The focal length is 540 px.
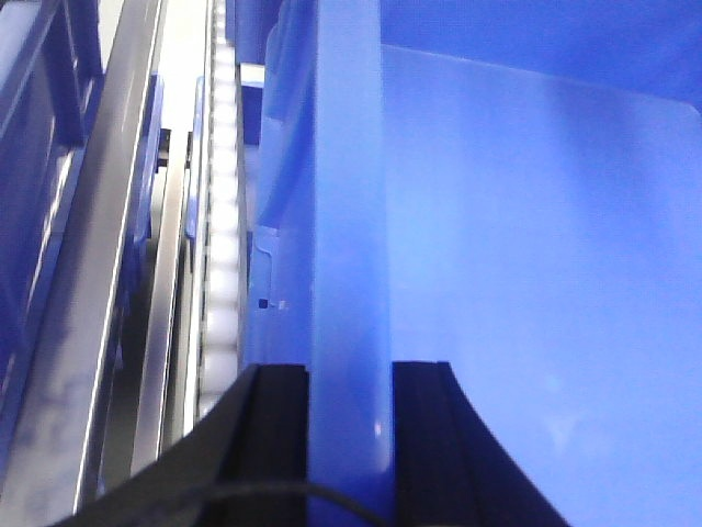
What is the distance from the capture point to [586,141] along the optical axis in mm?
347

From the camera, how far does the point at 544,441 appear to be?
0.261m

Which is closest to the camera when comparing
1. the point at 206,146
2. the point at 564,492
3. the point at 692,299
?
the point at 564,492

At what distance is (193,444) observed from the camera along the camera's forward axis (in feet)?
0.259

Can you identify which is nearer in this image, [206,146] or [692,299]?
[692,299]

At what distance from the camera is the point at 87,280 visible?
354 millimetres

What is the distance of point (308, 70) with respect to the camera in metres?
0.194

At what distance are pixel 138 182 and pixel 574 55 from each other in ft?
1.039

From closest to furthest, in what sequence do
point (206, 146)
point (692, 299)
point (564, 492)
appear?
1. point (564, 492)
2. point (692, 299)
3. point (206, 146)

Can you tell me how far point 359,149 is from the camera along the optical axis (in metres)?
0.127

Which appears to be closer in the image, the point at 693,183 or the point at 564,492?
the point at 564,492

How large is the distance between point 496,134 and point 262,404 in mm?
279

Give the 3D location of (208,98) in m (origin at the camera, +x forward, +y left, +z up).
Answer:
(0.527, 0.126, 0.137)

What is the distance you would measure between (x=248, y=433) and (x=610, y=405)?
0.254m

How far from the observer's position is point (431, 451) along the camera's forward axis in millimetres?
79

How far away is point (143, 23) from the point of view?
0.521m

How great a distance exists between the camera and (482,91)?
1.124ft

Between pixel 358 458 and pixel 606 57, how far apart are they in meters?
0.352

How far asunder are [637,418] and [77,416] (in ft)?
0.983

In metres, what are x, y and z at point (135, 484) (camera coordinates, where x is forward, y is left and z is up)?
(0.069, 0.025, -0.031)

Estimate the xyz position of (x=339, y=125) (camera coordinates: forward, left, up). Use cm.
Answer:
(13.0, 0.0, 2.7)

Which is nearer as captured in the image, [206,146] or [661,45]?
[661,45]

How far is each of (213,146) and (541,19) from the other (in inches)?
11.42
